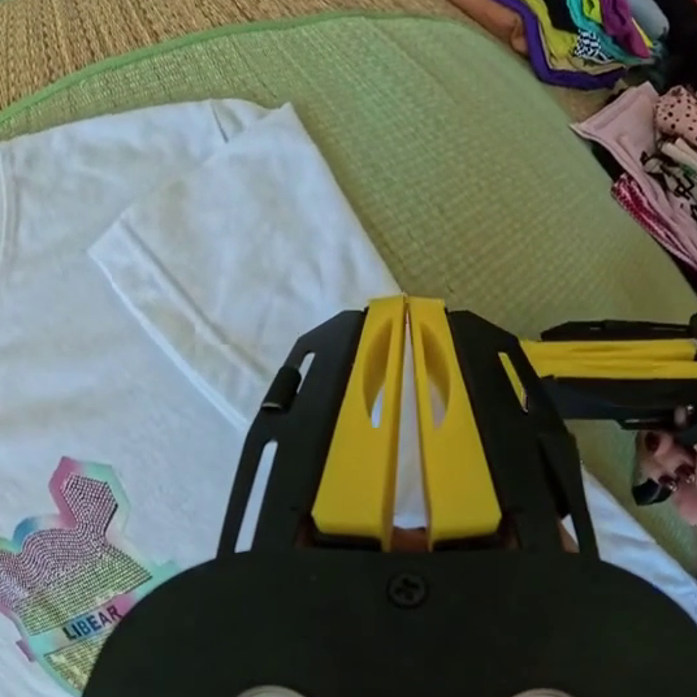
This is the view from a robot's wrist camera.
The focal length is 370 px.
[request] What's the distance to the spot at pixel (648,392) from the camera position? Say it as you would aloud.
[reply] Twelve centimetres
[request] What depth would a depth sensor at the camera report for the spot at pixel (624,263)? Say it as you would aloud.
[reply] Thirty-one centimetres
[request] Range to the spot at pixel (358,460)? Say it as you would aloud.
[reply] Eight centimetres
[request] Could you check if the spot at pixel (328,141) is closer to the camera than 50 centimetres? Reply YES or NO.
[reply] YES
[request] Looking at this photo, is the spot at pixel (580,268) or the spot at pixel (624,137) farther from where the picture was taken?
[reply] The spot at pixel (624,137)
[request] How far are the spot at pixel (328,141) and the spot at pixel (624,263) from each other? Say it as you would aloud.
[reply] Thirty-two centimetres
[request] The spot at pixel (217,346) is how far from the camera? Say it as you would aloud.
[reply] Nineteen centimetres
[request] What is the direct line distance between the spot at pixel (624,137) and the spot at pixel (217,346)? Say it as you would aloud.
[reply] Fifty-two centimetres
